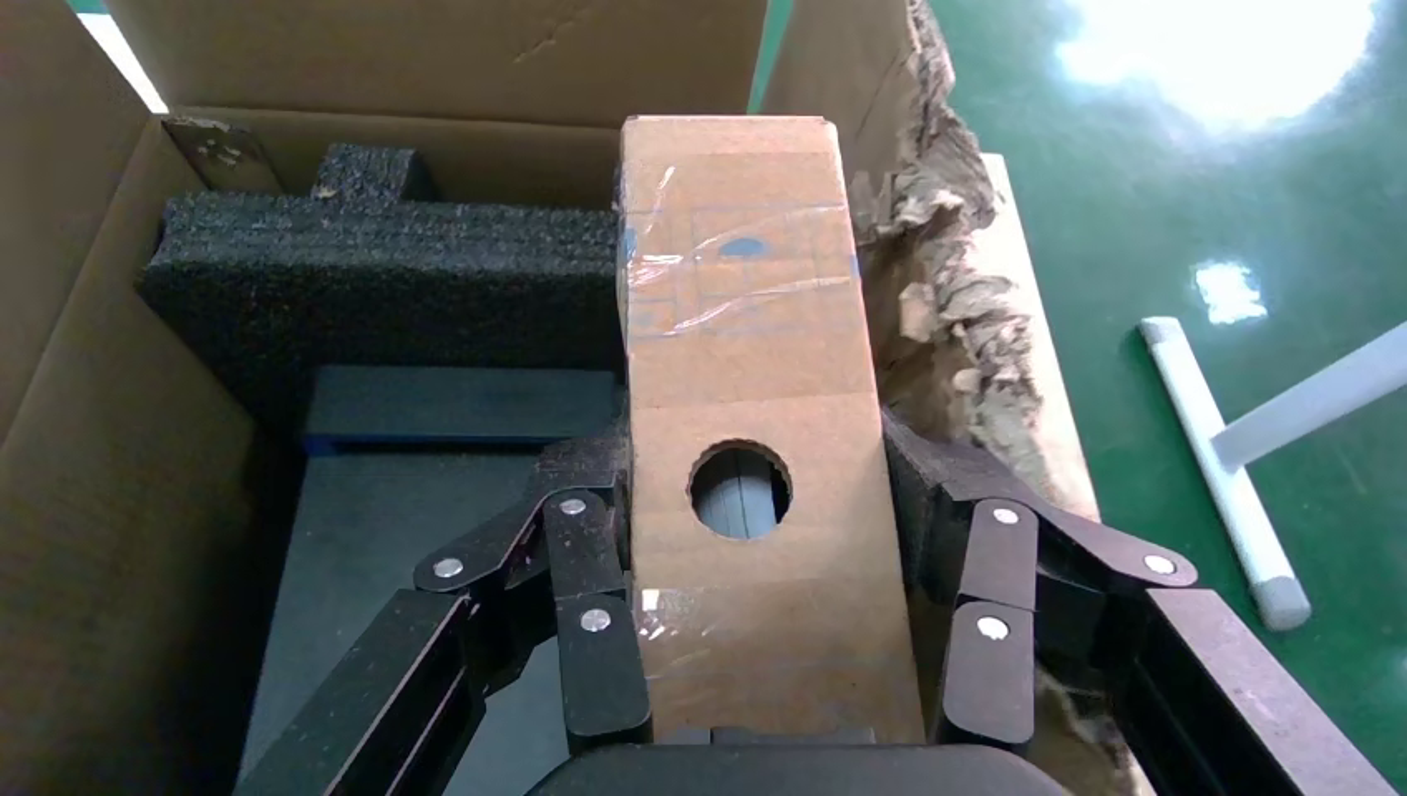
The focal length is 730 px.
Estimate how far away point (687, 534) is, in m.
0.134
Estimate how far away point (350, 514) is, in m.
0.352
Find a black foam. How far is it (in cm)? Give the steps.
Position in the image: (349, 277)
Edge pixels: (357, 148), (399, 363)
Apparent size = √((399 − 357)² + (363 − 148)²) = 219 px
True size ≈ 10.3 cm
Distance from the camera = focal length × true size ÷ apparent size = 730 × 10.3 ÷ 219 = 34.3 cm
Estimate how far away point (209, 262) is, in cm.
29.9
